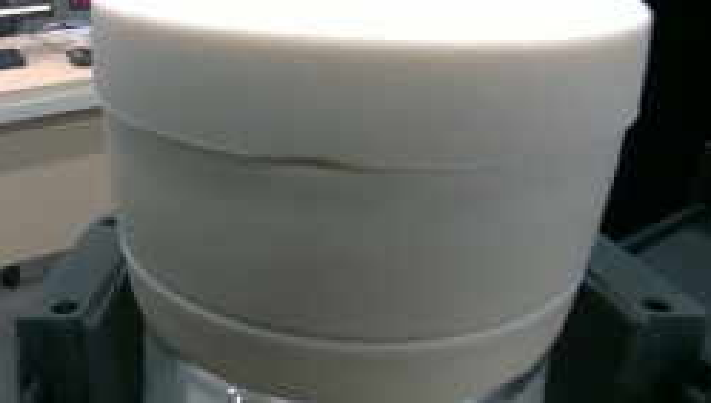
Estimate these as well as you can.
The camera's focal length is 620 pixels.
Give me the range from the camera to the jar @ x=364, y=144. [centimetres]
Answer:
4.9 cm
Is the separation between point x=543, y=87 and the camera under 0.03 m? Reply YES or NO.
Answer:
NO
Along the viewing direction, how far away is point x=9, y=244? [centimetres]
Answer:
132.9 cm
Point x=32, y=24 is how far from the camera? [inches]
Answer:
67.4 in
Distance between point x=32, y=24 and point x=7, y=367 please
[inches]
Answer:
77.1 in
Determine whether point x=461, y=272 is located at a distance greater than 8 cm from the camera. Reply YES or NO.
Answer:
NO
